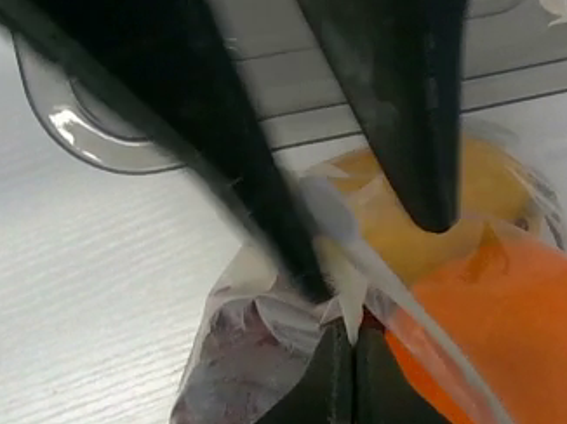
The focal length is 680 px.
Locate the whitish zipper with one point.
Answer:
(435,334)

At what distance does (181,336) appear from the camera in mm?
351

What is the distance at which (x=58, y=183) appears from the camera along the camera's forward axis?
35.4 centimetres

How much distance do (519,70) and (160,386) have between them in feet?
0.752

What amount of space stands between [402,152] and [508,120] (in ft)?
0.916

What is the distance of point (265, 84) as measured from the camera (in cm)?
35.6

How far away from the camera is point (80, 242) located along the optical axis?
35.3 centimetres

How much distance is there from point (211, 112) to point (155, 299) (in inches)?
11.04

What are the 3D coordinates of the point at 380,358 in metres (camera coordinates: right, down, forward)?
(0.017, 0.026, 0.119)

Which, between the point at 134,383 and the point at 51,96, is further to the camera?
the point at 134,383

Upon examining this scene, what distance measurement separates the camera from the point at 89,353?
1.150ft

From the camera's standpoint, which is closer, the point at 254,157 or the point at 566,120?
the point at 254,157

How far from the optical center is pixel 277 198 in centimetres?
9.5

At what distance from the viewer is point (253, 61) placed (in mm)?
357

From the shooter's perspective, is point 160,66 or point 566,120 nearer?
point 160,66

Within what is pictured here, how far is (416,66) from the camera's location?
3.54 inches

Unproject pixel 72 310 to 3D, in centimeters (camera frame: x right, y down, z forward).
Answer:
(-10.5, 5.0, 35.1)

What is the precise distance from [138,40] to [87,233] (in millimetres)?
293
